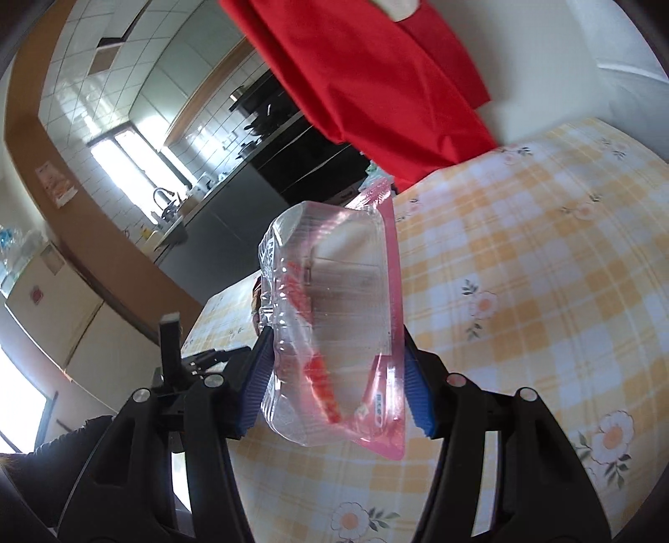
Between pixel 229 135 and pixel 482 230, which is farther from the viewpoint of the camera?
pixel 229 135

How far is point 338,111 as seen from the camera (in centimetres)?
35.9

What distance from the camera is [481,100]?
28.1 cm

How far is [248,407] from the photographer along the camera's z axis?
7.8cm

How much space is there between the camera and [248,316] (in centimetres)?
53.0

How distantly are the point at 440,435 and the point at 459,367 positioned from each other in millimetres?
150

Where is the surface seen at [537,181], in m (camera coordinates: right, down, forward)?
(0.268, -0.115, 0.250)

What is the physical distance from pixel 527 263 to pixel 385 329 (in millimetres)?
192

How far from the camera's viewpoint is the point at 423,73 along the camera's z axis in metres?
0.274

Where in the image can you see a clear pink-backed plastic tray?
[335,318]

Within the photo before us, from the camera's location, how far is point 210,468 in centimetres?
4.2

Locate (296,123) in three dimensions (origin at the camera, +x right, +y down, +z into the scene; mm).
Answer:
(-286, -1048, 1646)

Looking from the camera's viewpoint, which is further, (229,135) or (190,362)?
(229,135)

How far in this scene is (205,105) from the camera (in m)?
2.042

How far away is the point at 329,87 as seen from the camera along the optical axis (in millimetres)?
333

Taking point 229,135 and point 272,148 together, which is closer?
point 272,148

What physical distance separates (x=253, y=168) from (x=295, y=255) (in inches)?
82.21

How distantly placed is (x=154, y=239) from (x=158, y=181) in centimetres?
120.4
